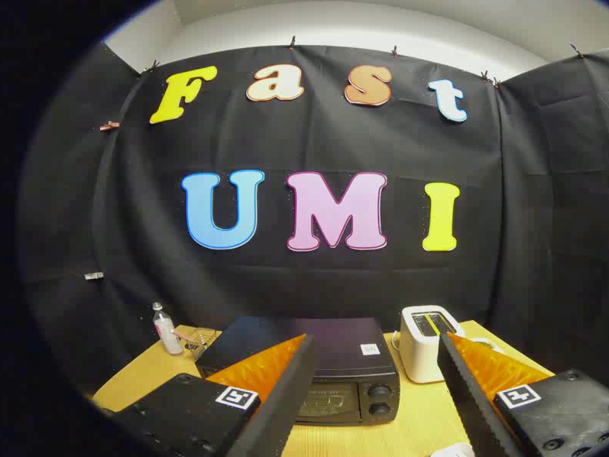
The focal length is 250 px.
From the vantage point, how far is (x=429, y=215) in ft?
2.843

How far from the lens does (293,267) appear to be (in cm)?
86.5

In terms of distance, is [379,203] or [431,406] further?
[379,203]

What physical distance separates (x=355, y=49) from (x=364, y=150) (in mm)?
627

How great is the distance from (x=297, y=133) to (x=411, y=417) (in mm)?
1008

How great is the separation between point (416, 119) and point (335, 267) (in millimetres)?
759

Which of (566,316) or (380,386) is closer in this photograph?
(380,386)

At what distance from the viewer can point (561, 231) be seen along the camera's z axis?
0.589 metres

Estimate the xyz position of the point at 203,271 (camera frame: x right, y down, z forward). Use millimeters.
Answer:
(-380, 171, 857)

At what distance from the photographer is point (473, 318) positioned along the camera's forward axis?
875 millimetres

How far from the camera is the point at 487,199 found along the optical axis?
0.874 metres

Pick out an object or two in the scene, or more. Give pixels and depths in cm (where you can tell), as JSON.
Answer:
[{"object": "wire rack", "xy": [200, 340]}, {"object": "small clear bottle", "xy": [166, 329]}, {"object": "wooden table", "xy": [369, 454]}, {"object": "black toaster oven", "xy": [338, 377], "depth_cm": 29.0}, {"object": "white pop-up toaster", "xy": [426, 340], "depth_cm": 40.0}]

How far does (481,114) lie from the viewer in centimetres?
87.4

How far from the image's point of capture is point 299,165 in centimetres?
86.5

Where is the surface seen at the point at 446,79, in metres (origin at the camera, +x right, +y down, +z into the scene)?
(0.614, -0.857, 0.867)

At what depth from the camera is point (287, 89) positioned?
0.859m

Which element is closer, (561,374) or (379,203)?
(561,374)

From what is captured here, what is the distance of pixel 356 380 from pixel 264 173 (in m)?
0.769
